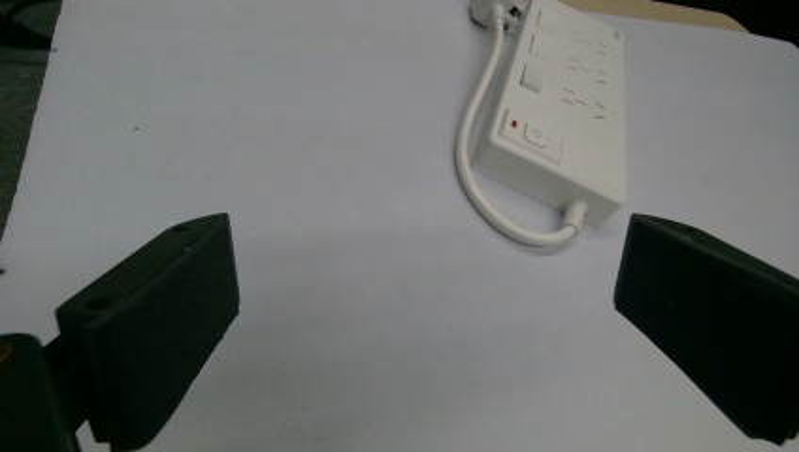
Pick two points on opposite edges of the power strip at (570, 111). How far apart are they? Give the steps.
Real size ~ 8.8 cm
Opposite edges: (500, 83), (624, 132)
Apparent size = sqrt((624 - 500)**2 + (132 - 83)**2) = 133 px
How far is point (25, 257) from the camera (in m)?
0.147
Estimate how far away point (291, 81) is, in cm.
23.6
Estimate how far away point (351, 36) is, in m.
0.277
